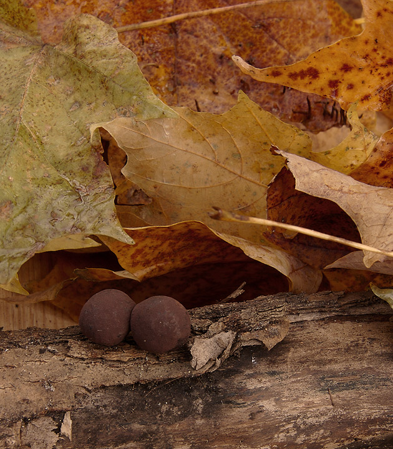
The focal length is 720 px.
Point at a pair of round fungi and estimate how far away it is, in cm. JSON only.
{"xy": [136, 318], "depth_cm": 24.3}
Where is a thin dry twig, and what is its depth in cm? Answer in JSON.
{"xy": [233, 294], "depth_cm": 27.3}
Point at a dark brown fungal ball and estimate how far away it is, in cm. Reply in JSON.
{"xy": [160, 324], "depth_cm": 24.0}
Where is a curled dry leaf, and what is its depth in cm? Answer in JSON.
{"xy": [203, 251], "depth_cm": 28.7}
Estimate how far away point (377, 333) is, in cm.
25.8
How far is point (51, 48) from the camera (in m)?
0.289
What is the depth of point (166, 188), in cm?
28.9
